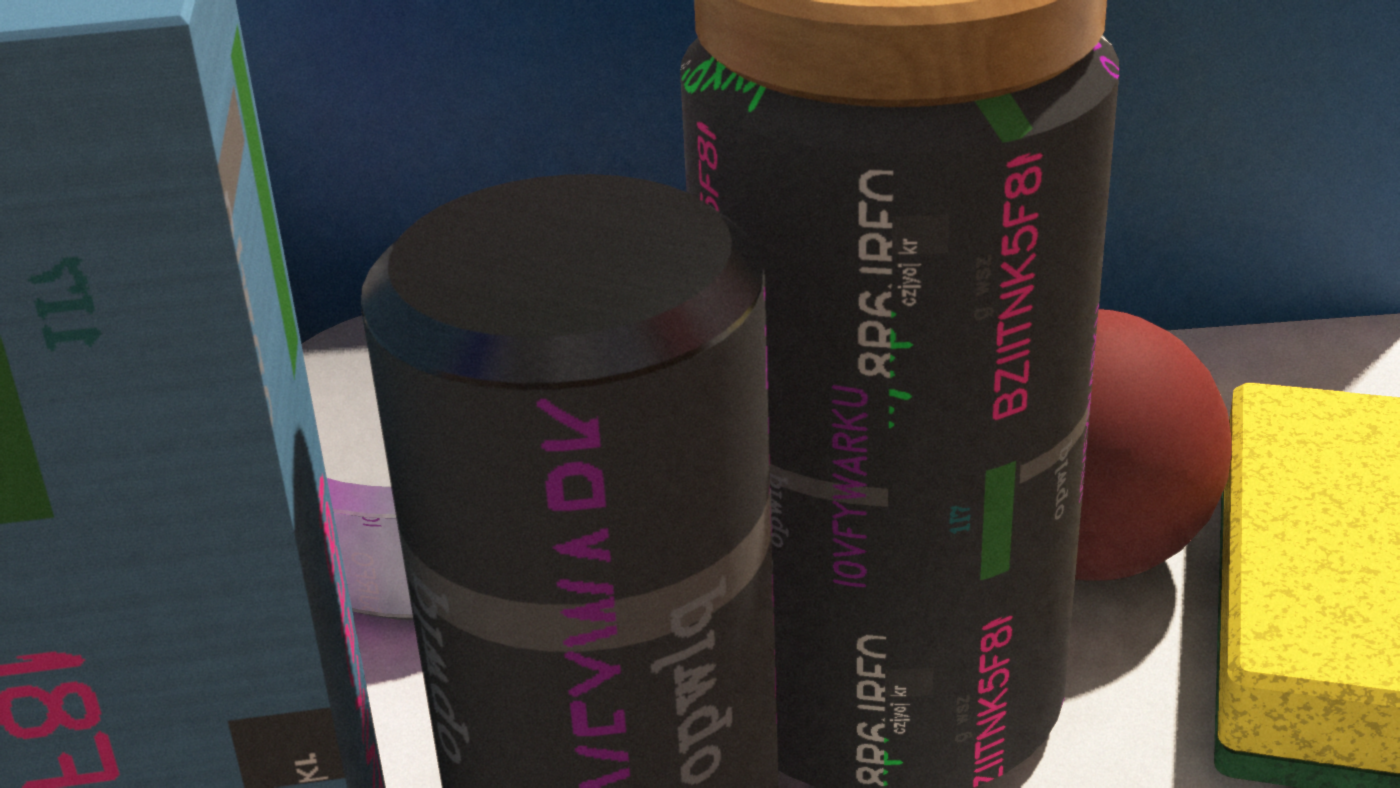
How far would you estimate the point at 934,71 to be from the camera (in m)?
0.251

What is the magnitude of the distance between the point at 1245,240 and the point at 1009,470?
19.5cm

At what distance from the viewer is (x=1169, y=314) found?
465 mm

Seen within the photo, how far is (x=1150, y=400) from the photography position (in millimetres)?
350

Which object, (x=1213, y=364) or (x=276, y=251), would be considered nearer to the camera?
(x=276, y=251)

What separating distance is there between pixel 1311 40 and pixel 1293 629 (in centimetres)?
16.5

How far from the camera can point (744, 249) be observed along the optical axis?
235 millimetres

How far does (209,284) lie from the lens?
0.204 metres

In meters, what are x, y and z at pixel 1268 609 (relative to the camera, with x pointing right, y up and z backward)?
(0.106, -0.040, -0.333)

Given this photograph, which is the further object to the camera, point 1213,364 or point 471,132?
point 1213,364

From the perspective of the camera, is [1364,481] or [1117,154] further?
[1117,154]

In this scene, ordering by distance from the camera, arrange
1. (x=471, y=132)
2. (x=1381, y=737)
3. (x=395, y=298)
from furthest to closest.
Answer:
(x=471, y=132)
(x=1381, y=737)
(x=395, y=298)

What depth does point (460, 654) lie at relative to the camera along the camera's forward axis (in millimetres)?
244

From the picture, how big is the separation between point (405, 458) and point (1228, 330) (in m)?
0.294

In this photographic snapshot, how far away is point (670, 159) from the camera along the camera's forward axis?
0.432 metres

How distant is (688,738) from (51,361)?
3.93 inches

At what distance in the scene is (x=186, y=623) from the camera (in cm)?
22.9

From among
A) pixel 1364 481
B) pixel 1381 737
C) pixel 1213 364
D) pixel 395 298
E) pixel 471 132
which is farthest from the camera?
pixel 1213 364

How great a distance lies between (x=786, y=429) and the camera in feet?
0.942

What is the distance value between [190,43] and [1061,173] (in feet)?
0.431

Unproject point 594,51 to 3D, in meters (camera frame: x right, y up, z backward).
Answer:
(-0.025, 0.080, -0.416)

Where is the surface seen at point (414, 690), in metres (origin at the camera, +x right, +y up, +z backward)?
(-0.058, -0.060, -0.363)

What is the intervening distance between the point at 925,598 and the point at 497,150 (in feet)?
0.594
